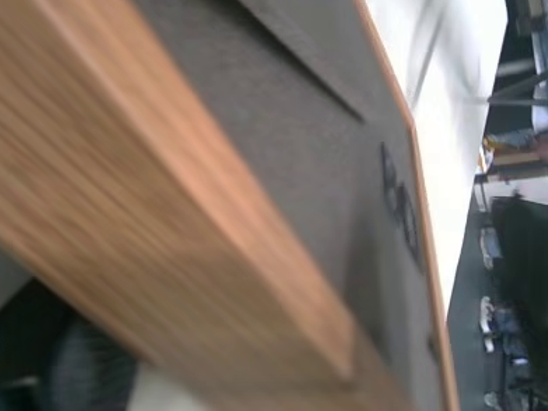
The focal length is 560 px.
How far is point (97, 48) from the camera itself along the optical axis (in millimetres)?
50

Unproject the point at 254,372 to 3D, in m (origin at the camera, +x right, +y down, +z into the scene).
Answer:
(-0.002, 0.019, 0.065)

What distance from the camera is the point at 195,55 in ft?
0.223

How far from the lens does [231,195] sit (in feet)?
0.184

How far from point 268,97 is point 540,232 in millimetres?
45

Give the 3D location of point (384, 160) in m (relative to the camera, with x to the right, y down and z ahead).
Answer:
(0.026, -0.011, 0.130)

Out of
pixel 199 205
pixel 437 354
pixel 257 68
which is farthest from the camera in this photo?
pixel 437 354

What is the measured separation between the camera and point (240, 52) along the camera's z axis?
78 millimetres

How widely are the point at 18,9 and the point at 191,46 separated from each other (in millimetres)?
24

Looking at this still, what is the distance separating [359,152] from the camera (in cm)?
11.4

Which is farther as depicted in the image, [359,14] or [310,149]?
[359,14]

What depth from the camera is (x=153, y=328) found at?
6.1cm

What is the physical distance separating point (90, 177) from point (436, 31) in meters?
0.292

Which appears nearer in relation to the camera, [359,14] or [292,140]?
[292,140]

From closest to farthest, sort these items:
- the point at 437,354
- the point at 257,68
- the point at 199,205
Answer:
1. the point at 199,205
2. the point at 257,68
3. the point at 437,354

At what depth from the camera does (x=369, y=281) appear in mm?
89

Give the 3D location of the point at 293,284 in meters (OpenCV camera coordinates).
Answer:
(0.002, 0.008, 0.060)

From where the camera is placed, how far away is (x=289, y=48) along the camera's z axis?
0.094 metres

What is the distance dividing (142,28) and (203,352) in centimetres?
3.6

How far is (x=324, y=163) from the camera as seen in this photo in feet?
0.311

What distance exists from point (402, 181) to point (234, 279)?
90 millimetres

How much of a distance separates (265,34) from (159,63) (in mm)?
35
